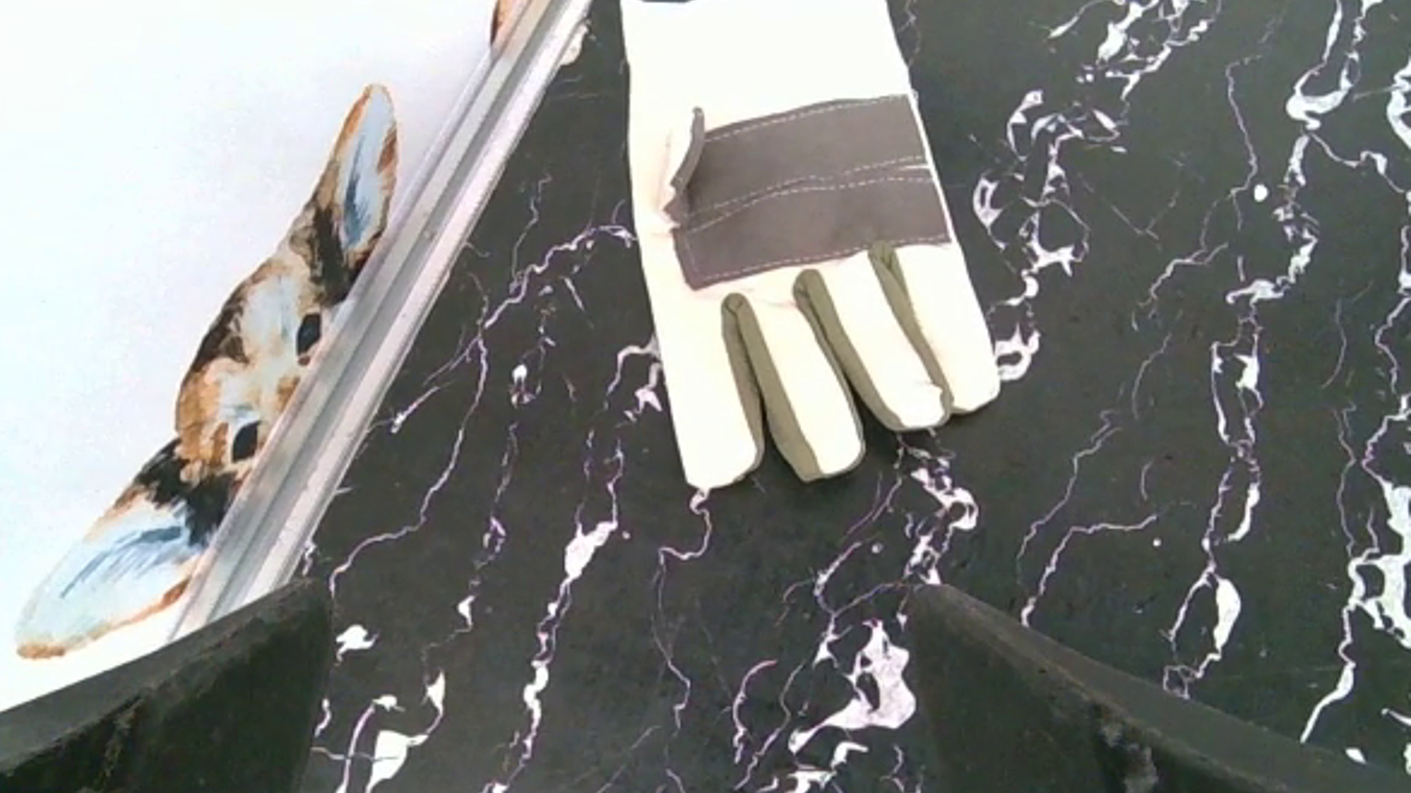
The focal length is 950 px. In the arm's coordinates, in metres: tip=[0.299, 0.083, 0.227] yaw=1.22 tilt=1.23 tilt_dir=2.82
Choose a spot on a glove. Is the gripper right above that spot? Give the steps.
Glove: pixel (804, 267)
Spot straight below the gripper: (666, 743)
Error right in the image ≈ 0.060 m
Error up in the image ≈ 0.193 m
Image right, in the arm's axes = (cos(yaw), sin(yaw)) = (cos(1.22), sin(1.22)) = (0.344, 0.939)
Image up, in the arm's axes = (-sin(yaw), cos(yaw)) = (-0.939, 0.344)
Move = error right × image right + error up × image up = 0.060 × (0.344, 0.939) + 0.193 × (-0.939, 0.344) = (-0.161, 0.123) m
Target = tip + move = (0.299, 0.083) + (-0.161, 0.123) = (0.138, 0.206) m
Length of the move = √((-0.161)² + 0.123²) = 0.203 m
Lined up (within 0.02 m)? 0.203 ≥ 0.02, so no
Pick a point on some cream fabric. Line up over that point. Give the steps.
Cream fabric: pixel (799, 34)
Spot straight below the gripper: (666, 743)
Error right in the image ≈ 0.065 m
Error up in the image ≈ 0.314 m
Image right, in the arm's axes = (cos(yaw), sin(yaw)) = (cos(1.22), sin(1.22)) = (0.344, 0.939)
Image up, in the arm's axes = (-sin(yaw), cos(yaw)) = (-0.939, 0.344)
Move = error right × image right + error up × image up = 0.065 × (0.344, 0.939) + 0.314 × (-0.939, 0.344) = (-0.272, 0.169) m
Target = tip + move = (0.299, 0.083) + (-0.272, 0.169) = (0.027, 0.252) m
Length of the move = √((-0.272)² + 0.169²) = 0.320 m
Lined up to begin with (within 0.02 m)? 0.320 ≥ 0.02, so no
